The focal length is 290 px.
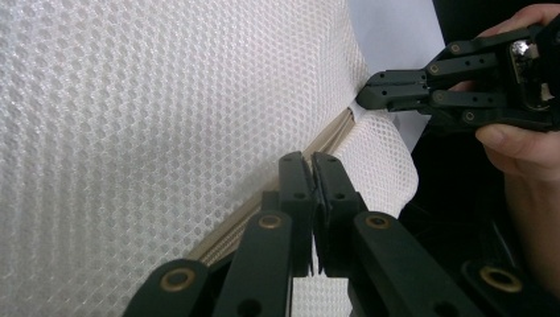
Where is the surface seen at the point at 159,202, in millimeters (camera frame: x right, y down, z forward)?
(-44, 17, 106)

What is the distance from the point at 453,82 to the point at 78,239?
0.222 meters

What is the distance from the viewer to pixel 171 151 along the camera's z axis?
0.361 feet

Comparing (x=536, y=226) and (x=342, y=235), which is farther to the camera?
(x=536, y=226)

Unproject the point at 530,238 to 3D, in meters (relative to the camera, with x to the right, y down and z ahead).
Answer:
(0.256, 0.082, 0.288)

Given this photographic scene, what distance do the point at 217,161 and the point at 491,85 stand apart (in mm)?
187

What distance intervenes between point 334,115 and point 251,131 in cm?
6.2

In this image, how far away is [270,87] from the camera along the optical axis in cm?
13.9

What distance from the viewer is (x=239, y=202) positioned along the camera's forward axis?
108mm

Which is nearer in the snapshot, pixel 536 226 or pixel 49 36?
pixel 49 36

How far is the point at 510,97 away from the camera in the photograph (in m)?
0.179

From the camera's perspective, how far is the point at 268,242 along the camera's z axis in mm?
63

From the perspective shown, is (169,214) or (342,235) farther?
(169,214)

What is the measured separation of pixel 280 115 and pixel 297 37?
45mm

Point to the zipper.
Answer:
(229, 235)

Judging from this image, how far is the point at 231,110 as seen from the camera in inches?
4.98

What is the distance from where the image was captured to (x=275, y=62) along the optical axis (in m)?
0.142

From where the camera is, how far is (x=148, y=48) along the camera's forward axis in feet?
0.345
